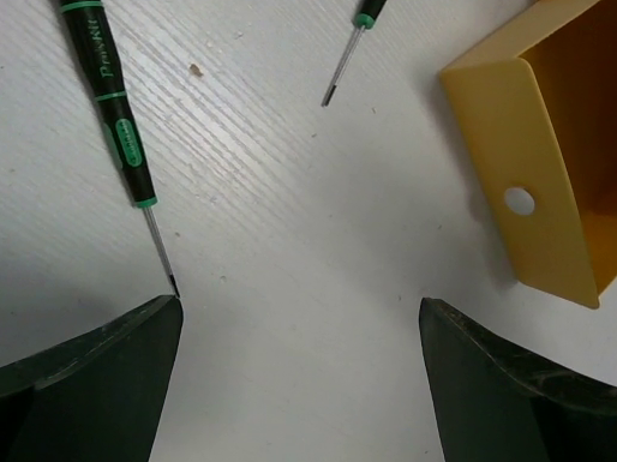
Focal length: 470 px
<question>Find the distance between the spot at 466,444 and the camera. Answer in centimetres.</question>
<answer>Maybe 10.0 cm.</answer>
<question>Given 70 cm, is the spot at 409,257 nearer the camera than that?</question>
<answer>yep</answer>
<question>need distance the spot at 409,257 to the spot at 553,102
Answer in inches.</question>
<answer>Just about 6.6 in.</answer>
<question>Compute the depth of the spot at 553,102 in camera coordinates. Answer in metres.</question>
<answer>The camera is 0.354 m from the spot at 553,102.</answer>
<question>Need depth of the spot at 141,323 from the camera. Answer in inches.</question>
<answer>4.6 in.</answer>
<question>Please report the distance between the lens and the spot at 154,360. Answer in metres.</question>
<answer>Somewhere near 0.127 m.</answer>
